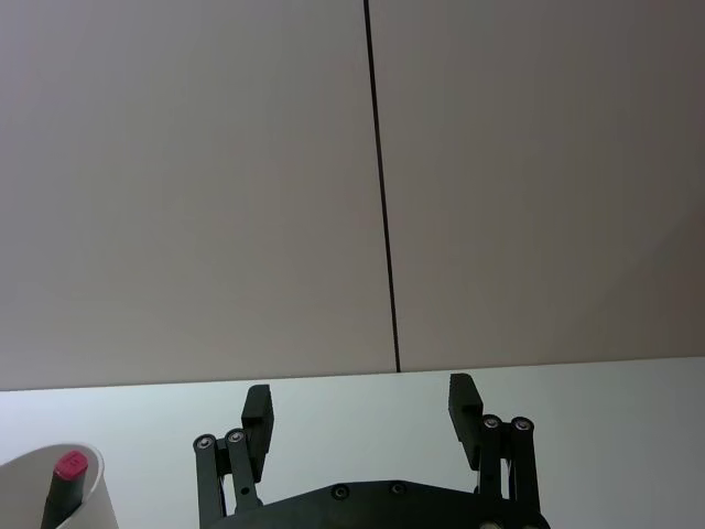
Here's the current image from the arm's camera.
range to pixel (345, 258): 0.48 meters
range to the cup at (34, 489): 0.29 meters
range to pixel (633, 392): 0.46 meters
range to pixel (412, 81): 0.39 meters
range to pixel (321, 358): 0.54 meters
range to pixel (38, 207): 0.49 meters
